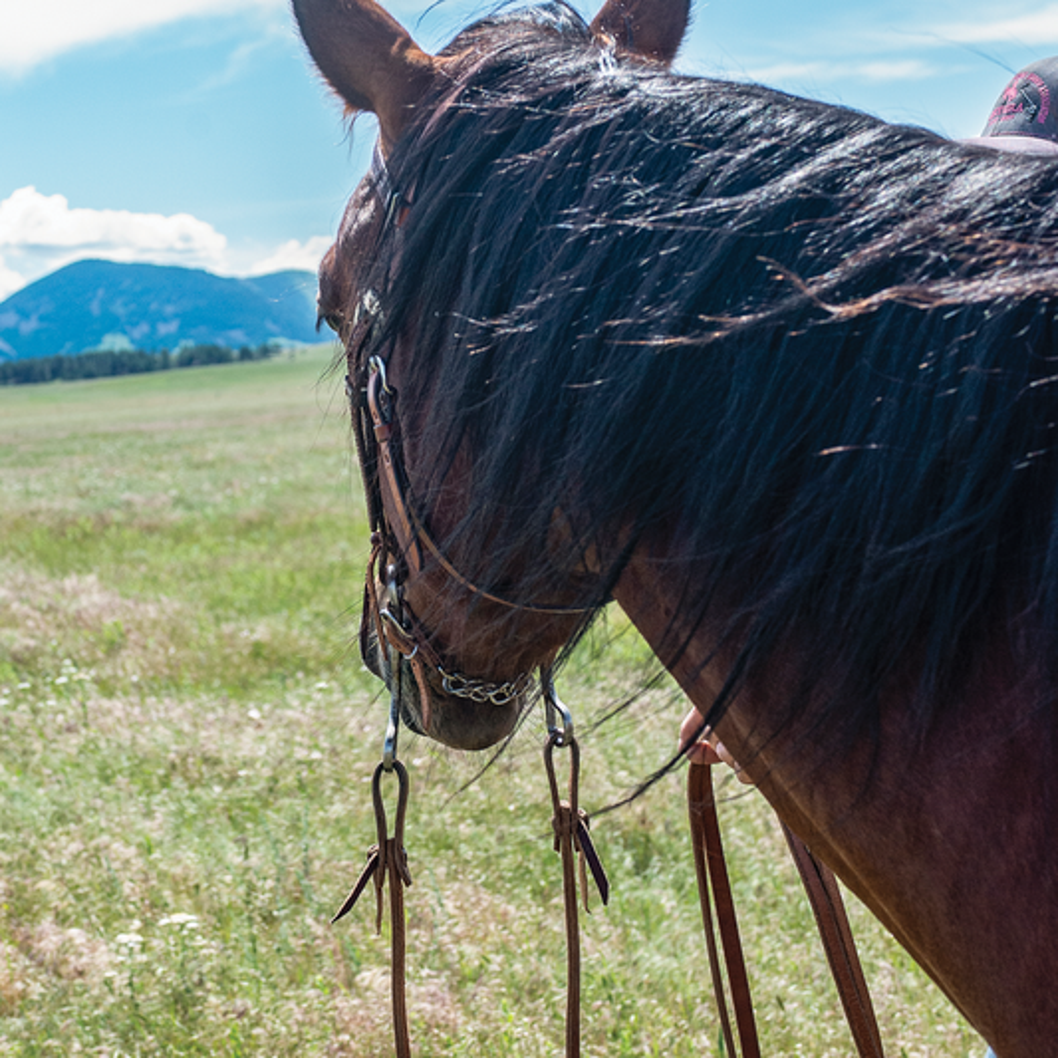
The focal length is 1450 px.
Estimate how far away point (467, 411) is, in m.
1.079
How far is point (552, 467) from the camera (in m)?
1.032
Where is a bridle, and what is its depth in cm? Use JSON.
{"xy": [411, 527], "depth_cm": 118.4}
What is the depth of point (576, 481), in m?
1.013
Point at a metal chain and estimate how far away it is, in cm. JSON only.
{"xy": [485, 687], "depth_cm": 127.3}
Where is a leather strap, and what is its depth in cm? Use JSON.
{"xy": [723, 914], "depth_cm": 142.1}
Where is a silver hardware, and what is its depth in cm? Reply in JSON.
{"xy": [392, 711], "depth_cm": 132.7}
